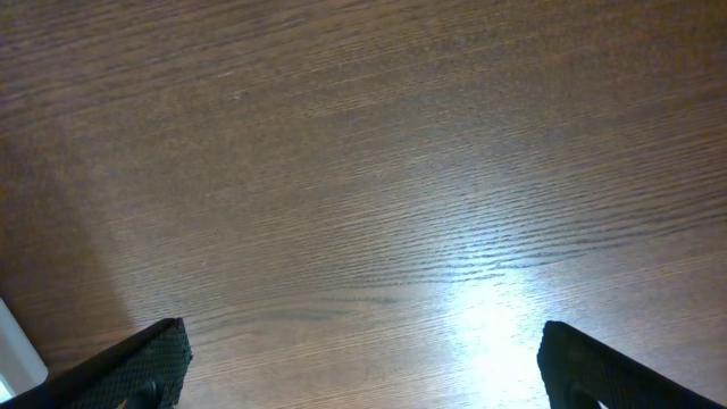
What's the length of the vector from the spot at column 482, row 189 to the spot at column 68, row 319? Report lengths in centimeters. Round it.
29 cm
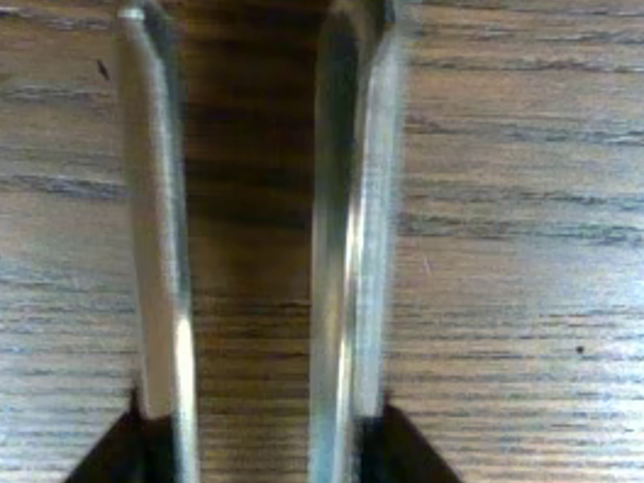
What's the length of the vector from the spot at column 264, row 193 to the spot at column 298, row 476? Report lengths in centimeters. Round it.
4 cm
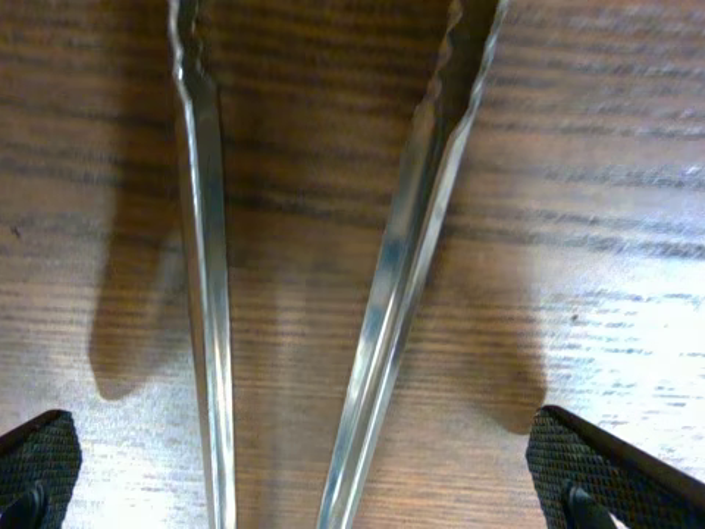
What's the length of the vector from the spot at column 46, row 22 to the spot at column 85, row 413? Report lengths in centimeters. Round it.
8 cm
